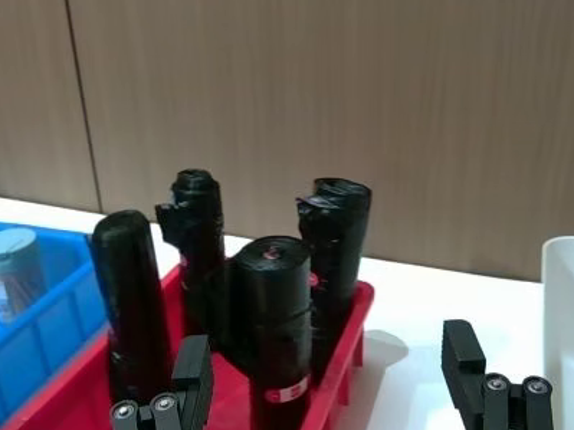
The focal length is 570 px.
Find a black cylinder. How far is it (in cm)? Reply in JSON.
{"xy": [123, 245], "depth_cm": 36.2}
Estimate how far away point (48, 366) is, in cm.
46.4
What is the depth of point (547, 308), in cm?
39.6
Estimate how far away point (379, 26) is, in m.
0.559
